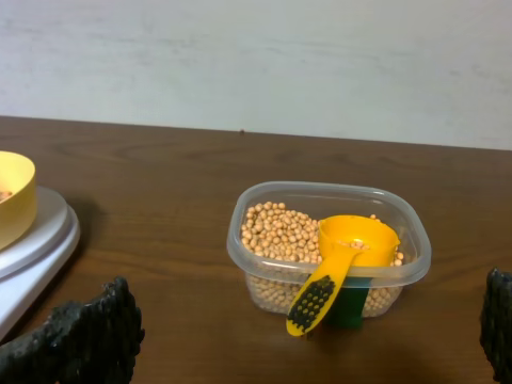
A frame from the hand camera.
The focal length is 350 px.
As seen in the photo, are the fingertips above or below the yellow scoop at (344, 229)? Below
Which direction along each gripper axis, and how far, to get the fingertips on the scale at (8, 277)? 229mm to the left, 101mm down and 140mm forward
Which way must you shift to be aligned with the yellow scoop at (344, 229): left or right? Right
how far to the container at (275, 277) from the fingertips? 146mm
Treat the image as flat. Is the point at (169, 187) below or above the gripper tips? Above
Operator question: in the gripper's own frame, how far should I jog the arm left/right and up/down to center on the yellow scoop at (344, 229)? 36mm to the right and 90mm down
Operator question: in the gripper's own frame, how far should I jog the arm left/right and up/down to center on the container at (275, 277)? 19mm to the left and 82mm down
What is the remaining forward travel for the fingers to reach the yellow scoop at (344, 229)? 196mm
